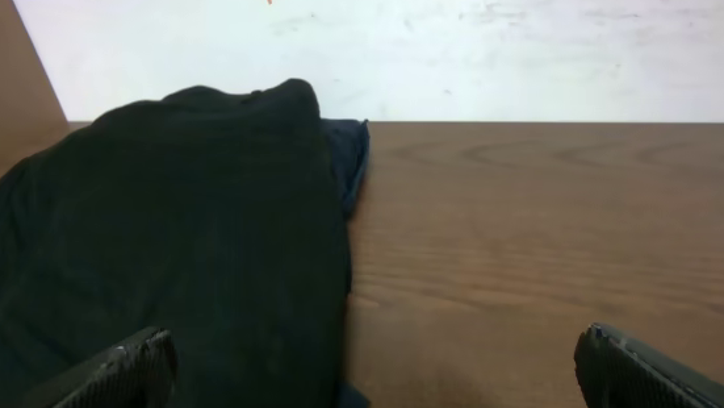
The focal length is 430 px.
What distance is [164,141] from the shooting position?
375mm

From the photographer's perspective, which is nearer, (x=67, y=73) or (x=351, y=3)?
(x=351, y=3)

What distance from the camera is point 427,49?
552mm

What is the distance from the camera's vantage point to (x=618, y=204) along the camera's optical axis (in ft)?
1.35

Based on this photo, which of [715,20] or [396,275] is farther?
[715,20]

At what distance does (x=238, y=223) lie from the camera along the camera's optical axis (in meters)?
0.30

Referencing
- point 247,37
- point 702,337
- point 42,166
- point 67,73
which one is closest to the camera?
point 702,337

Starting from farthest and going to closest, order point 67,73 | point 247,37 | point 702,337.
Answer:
point 67,73
point 247,37
point 702,337

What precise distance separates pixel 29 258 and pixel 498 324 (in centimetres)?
31.6

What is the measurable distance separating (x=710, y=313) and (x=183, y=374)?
0.35m

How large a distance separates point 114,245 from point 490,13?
0.48m

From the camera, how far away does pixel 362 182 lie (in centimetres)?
47.4

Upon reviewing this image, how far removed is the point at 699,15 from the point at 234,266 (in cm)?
60.0

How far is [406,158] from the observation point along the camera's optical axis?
51.4cm

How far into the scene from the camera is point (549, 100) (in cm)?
57.0

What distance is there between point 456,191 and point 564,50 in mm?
257

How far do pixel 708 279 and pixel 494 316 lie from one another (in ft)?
0.59

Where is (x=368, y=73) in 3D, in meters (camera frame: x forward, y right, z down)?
(0.579, 0.009, -0.178)

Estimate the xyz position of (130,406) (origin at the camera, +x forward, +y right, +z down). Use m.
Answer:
(0.083, -0.044, 0.039)

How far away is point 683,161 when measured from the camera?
0.48m

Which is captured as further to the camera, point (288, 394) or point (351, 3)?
point (351, 3)

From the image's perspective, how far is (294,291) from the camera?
275mm

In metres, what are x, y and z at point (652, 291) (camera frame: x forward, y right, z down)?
(0.317, 0.222, 0.067)
